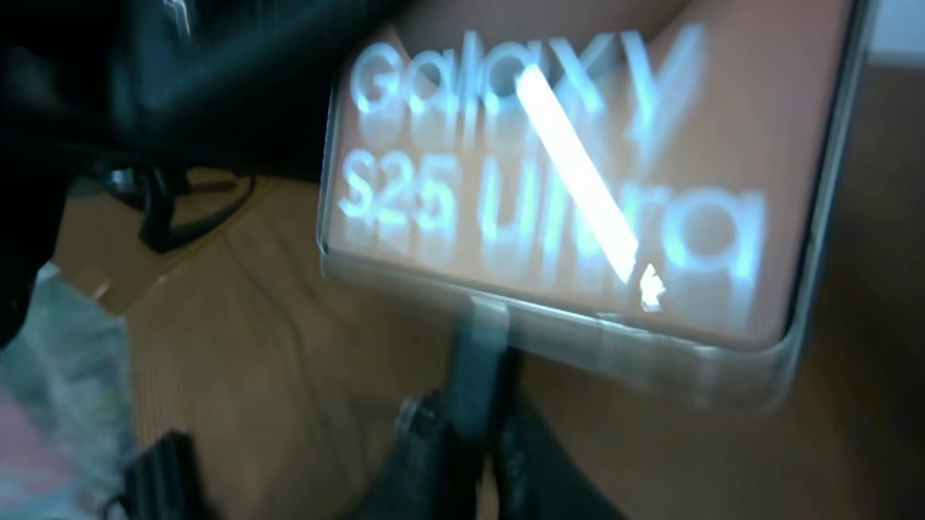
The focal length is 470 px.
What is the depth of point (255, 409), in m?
0.474
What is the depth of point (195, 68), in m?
0.076
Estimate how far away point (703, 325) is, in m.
0.062
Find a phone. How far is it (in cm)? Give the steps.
Position in the image: (586, 145)
Opposite edges: (332, 108), (829, 212)
Size in the image = √((829 − 332)² + (212 − 108)²) = 508 px
True size ≈ 7.9 cm
Depth = focal length × true size / size in the image = 470 × 7.9 / 508 = 7.3 cm
